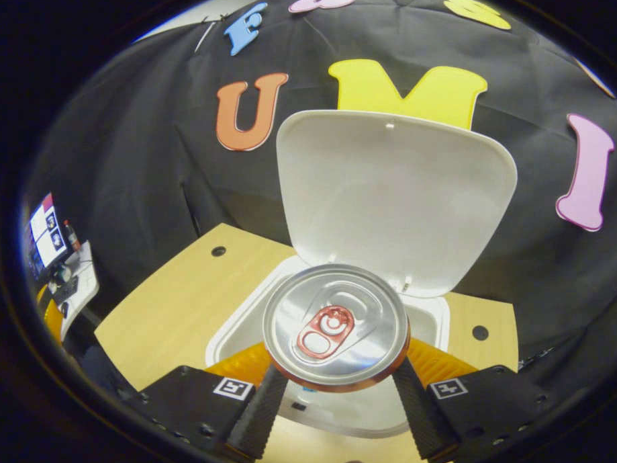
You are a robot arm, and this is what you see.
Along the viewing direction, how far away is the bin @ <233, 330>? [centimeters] 17.0 centimeters
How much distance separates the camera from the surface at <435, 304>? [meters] 0.189 meters
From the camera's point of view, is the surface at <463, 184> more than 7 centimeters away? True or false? True
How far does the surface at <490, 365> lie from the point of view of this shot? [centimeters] 26.8 centimeters
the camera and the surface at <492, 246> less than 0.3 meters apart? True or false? False
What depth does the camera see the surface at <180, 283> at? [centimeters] 58.9 centimeters
